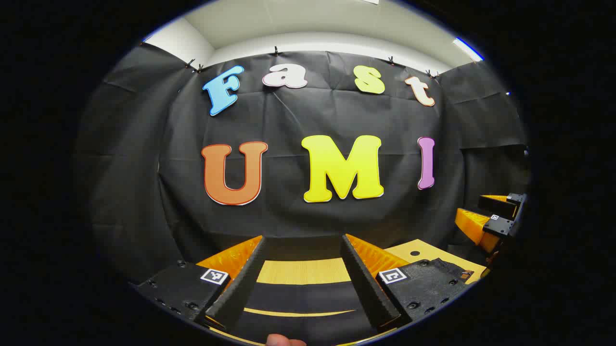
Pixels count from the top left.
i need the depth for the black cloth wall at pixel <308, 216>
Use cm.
59.5

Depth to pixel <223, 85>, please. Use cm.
53.9

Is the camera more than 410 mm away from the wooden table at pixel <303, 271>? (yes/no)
yes

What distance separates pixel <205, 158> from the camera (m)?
0.559

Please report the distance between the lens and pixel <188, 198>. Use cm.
53.8

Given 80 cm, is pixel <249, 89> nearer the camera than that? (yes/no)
yes

